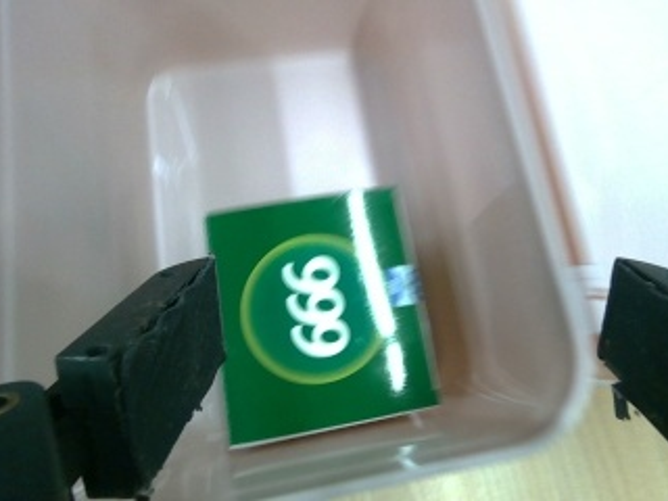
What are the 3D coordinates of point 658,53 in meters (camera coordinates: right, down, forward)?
(0.212, -0.129, 0.278)

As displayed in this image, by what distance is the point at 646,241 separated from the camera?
0.825 ft

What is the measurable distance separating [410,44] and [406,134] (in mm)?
44

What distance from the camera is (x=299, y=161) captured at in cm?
25.7

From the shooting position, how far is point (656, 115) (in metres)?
0.269

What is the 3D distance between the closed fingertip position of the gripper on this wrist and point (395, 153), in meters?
0.154

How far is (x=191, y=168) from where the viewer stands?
25.6cm

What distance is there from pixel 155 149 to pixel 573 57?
0.259 metres

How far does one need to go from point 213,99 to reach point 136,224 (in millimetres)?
85

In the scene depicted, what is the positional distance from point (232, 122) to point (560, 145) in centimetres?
19.4

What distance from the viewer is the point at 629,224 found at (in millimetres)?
254

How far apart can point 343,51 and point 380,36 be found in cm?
2.7

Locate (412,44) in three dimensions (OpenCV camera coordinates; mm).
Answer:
(39, -102, 223)

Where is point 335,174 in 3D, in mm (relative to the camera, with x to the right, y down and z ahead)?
(1, -43, 257)

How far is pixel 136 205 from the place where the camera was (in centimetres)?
23.4

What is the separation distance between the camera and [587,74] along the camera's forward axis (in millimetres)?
274

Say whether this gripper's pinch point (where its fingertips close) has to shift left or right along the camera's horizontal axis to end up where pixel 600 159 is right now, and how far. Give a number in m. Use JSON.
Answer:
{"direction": "right", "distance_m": 0.144}

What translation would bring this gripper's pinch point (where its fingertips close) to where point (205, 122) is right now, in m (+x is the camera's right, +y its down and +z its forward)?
(-0.089, -0.081, 0.150)

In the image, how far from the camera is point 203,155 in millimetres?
257

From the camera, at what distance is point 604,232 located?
0.252 m

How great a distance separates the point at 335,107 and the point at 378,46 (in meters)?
0.043
